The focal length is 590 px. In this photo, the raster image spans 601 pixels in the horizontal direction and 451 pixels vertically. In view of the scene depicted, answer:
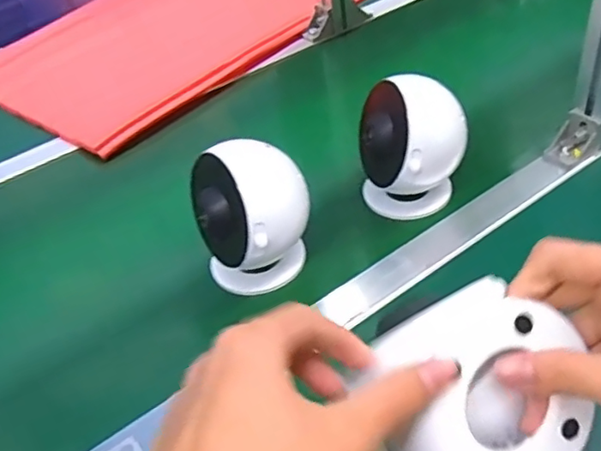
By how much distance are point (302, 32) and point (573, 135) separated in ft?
1.42

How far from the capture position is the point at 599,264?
242 millimetres

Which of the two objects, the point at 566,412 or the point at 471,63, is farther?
the point at 471,63

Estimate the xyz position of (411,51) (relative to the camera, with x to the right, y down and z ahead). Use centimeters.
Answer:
(34.3, -53.3, 178.7)

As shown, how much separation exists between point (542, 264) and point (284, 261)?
300 mm

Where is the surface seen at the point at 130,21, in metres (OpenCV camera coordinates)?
(-0.303, -0.365, 1.060)

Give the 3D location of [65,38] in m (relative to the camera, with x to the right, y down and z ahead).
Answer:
(-0.390, -0.311, 0.990)

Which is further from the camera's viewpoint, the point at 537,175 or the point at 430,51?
the point at 430,51

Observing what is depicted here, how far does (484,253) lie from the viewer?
0.71 m

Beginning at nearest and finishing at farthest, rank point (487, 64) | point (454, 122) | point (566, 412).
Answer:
point (566, 412), point (454, 122), point (487, 64)

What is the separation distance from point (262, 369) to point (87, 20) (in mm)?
965

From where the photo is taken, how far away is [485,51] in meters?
1.75

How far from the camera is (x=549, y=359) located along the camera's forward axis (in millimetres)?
244

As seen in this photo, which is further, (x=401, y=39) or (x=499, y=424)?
(x=401, y=39)

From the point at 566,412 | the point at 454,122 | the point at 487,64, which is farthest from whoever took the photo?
the point at 487,64

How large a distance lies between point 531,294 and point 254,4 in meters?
1.01

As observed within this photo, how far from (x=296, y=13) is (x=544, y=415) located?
103.1cm

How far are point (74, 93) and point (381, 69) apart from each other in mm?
1065

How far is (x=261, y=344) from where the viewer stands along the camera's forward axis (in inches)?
8.64

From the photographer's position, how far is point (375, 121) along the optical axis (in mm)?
545

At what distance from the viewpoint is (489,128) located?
1868 mm

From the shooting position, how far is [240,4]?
113.0cm

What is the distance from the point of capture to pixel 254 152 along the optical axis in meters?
0.47
